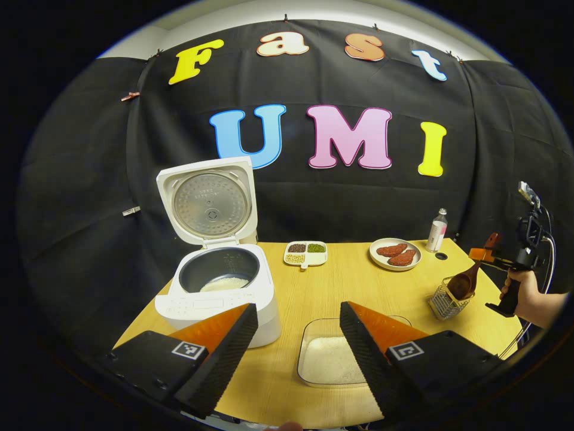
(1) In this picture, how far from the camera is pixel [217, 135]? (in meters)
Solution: 0.753 m.
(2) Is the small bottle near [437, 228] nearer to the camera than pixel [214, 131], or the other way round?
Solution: The small bottle near [437, 228].
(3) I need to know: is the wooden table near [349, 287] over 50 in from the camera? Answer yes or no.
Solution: No.
